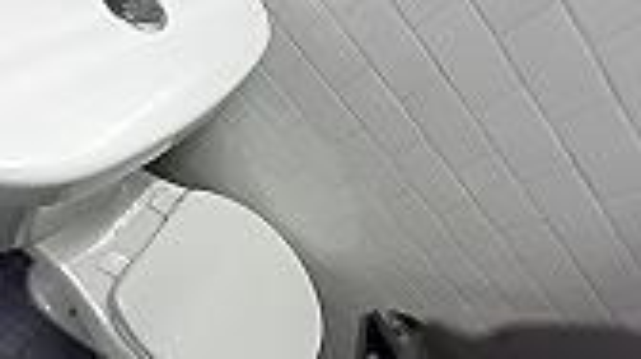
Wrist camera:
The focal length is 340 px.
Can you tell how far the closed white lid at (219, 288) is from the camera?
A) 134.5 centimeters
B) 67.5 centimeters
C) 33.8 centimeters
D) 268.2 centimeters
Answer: B)
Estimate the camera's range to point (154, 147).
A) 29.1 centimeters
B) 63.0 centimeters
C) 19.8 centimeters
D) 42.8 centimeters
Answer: A)
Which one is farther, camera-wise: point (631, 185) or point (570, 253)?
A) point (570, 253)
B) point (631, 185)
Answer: A)
